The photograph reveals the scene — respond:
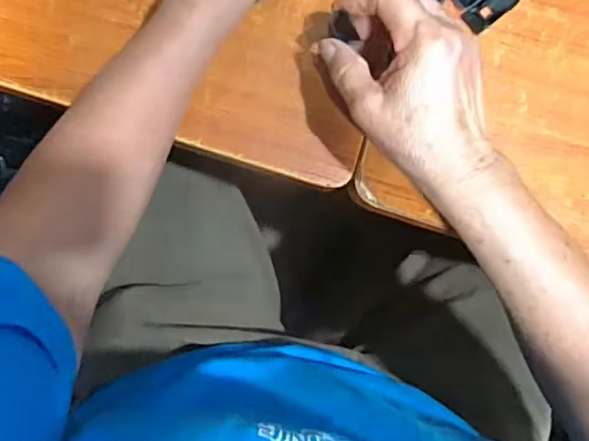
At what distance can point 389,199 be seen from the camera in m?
0.397

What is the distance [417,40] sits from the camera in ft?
1.027

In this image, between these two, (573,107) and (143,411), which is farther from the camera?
(573,107)

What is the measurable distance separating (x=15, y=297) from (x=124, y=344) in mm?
190

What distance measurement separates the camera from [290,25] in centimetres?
39.6

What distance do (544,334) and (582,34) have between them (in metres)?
0.229

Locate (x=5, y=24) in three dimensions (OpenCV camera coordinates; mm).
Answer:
(-220, -149, 376)

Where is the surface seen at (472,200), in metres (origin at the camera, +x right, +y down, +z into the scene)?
(0.096, -0.013, 0.324)

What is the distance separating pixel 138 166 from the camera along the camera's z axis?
30.7 cm

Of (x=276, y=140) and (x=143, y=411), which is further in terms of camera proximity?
(x=276, y=140)

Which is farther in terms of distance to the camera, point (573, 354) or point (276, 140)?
point (276, 140)

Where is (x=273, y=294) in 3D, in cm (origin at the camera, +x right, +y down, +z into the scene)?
(-2.7, 7.3, 57.7)

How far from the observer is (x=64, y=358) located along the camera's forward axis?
27.2 cm

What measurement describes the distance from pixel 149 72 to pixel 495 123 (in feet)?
0.816

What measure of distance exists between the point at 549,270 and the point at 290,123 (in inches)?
7.19

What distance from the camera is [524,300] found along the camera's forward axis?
33.1cm

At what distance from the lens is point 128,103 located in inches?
11.83

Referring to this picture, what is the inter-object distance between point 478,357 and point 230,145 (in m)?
0.295

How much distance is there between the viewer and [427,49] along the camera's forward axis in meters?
0.310

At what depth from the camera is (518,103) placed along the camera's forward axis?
0.411 meters

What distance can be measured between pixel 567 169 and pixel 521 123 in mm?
44
